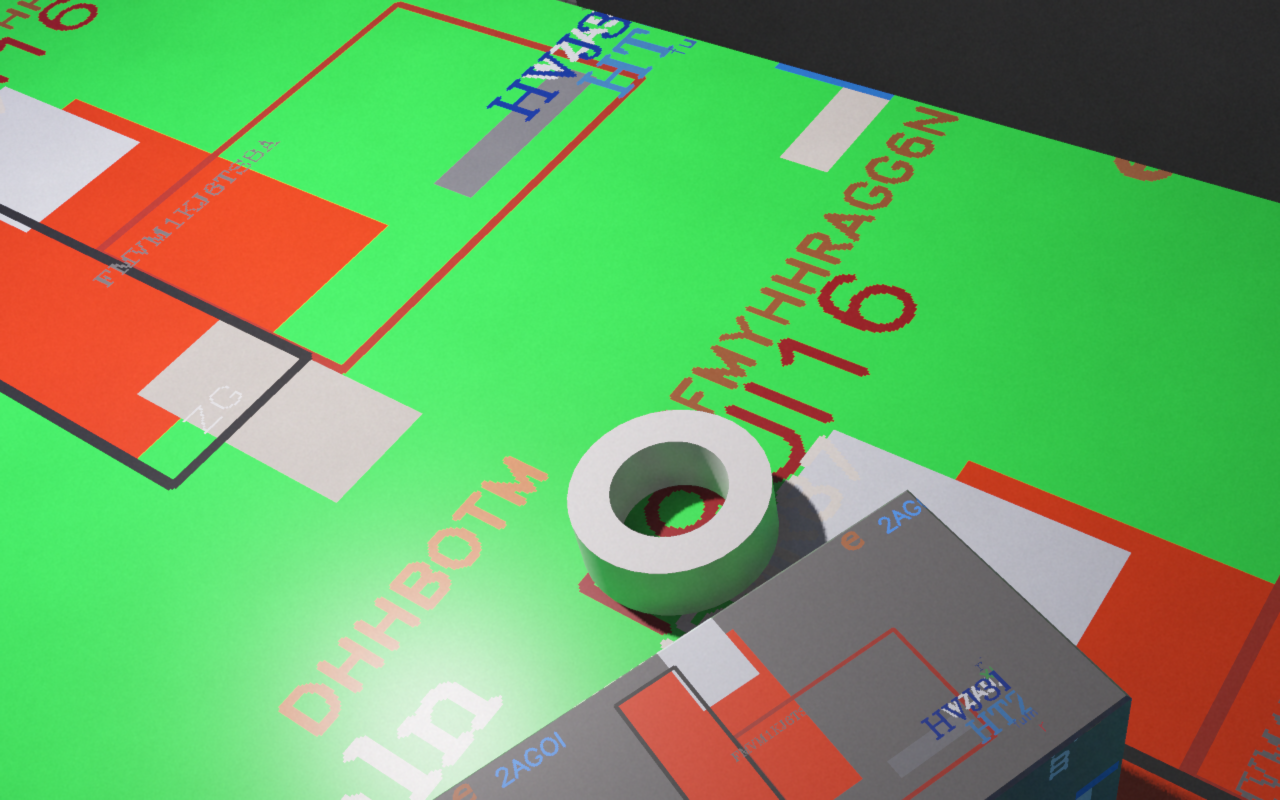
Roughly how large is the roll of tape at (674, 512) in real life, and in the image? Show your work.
Physical size: about 5.3 cm
Opposite edges: (573, 529), (774, 496)
Apparent size = sqrt((774 - 573)^2 + (529 - 496)^2) = 204 px
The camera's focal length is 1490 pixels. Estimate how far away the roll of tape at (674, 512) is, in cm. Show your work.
Depth = focal length * physical size / apparent size = 1490 * 5.3 / 204 = 38.7 cm
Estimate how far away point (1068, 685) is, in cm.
27.9
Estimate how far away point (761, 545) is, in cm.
38.5
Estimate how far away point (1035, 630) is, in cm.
28.8
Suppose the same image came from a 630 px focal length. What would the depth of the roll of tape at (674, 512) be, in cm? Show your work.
Depth = focal length * physical size / apparent size = 630 * 5.3 / 204 = 16.4 cm
